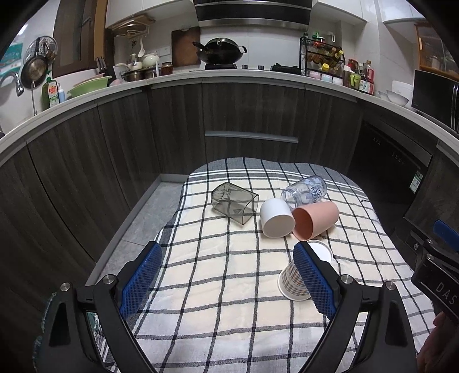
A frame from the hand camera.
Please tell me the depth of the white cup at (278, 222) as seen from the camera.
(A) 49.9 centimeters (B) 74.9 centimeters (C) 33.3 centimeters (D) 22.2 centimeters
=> C
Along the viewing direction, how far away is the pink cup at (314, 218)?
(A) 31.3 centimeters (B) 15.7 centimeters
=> A
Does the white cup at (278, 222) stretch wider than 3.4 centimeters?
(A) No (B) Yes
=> B
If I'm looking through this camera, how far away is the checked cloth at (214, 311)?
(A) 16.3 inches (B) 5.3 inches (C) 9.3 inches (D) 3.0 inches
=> C
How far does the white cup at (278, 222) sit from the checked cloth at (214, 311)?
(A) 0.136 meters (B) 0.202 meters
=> B
